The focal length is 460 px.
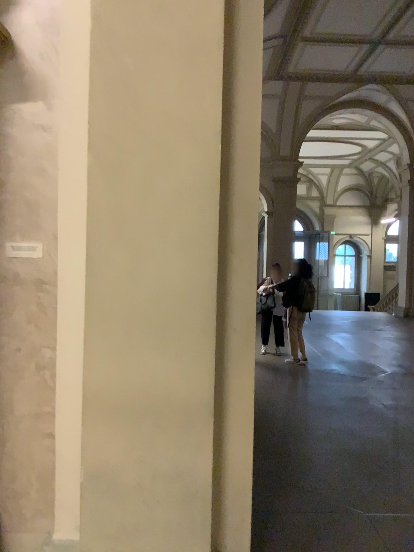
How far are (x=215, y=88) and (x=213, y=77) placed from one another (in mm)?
44

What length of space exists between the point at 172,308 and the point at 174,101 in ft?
2.77

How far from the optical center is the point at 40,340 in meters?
2.25

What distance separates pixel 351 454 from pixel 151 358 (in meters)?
2.61

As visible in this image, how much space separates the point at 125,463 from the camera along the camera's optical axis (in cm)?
190

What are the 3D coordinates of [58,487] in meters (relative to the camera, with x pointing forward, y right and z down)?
(2.13, -0.70, 0.99)

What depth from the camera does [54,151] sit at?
2.22 metres

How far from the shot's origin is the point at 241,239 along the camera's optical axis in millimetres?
2059

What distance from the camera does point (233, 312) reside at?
6.82ft

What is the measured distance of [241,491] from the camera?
2102 mm

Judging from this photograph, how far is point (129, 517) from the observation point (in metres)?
1.90

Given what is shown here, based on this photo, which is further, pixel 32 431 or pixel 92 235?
pixel 32 431

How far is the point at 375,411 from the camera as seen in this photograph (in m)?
4.88

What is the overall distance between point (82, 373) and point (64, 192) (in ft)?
2.72

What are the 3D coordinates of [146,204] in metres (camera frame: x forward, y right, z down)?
(1.87, -0.25, -0.28)

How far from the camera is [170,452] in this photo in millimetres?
1907

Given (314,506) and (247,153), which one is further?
(314,506)

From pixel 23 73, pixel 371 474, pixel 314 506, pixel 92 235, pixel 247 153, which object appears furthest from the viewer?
pixel 371 474

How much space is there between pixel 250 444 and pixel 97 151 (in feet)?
4.77

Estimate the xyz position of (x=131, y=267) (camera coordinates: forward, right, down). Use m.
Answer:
(1.88, -0.31, -0.03)

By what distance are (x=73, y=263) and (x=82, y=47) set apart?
0.95 m

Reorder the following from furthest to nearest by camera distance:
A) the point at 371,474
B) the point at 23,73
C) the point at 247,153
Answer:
the point at 371,474, the point at 23,73, the point at 247,153

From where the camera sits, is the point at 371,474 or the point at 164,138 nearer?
the point at 164,138
